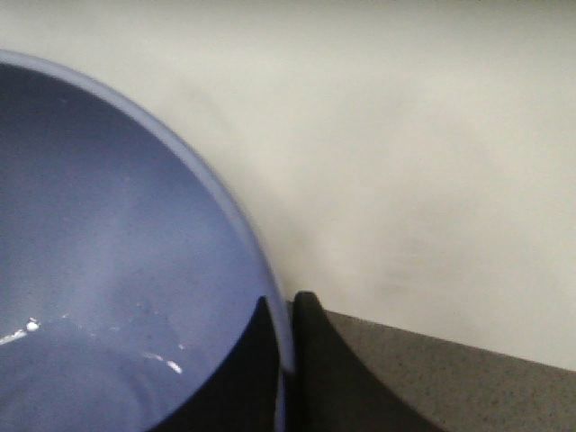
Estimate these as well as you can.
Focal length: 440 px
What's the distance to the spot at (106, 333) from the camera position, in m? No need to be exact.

0.15

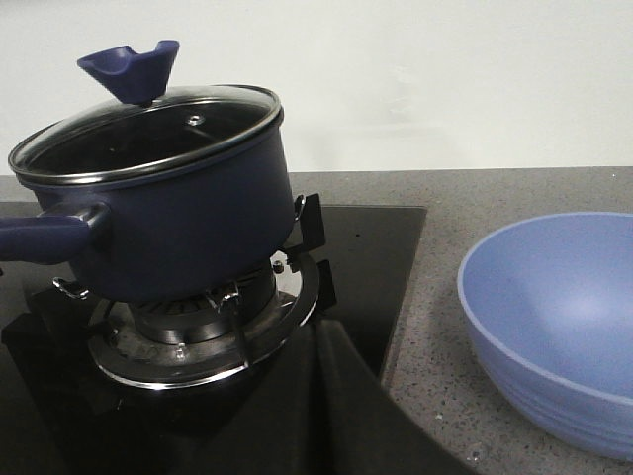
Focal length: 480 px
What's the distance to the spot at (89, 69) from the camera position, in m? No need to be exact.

0.28

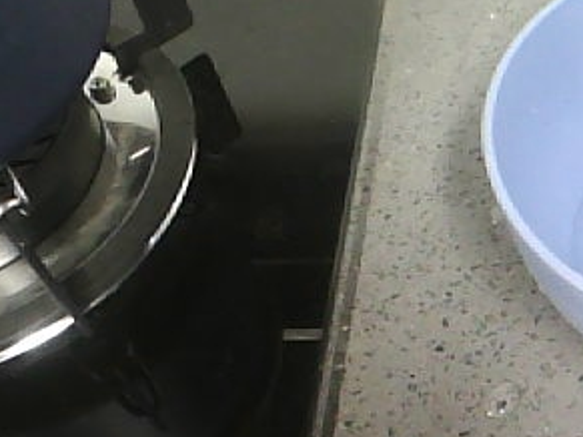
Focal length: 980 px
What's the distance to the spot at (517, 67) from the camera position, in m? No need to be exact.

0.28

